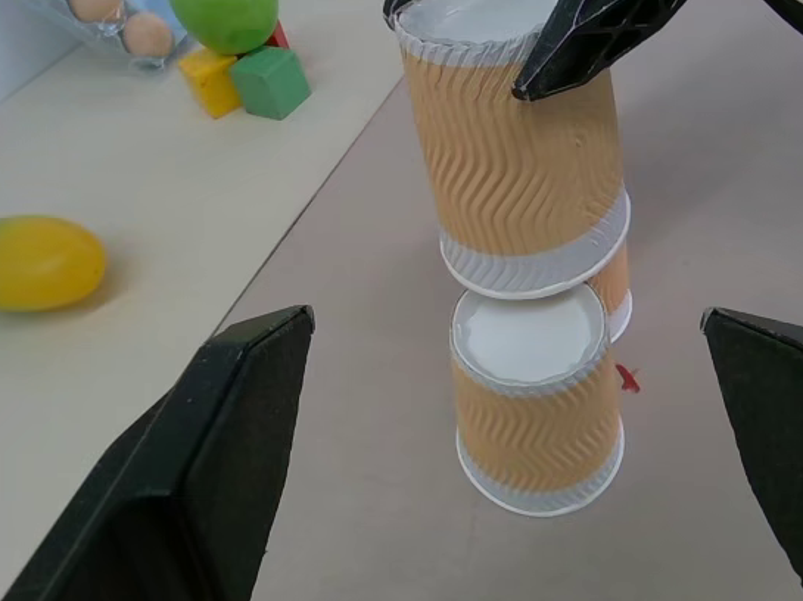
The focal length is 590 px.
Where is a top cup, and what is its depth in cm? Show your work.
Location: (510, 158)
Opposite edges: (423, 148), (615, 108)
Size in pixels = sqrt((615 - 423)^2 + (148 - 108)^2) = 196 px
Physical size ≈ 5.8 cm
Depth = focal length * physical size / size in pixels = 590 * 5.8 / 196 = 17.5 cm
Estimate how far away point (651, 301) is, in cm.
29.1
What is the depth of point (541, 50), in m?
0.134
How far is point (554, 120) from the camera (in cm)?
15.8
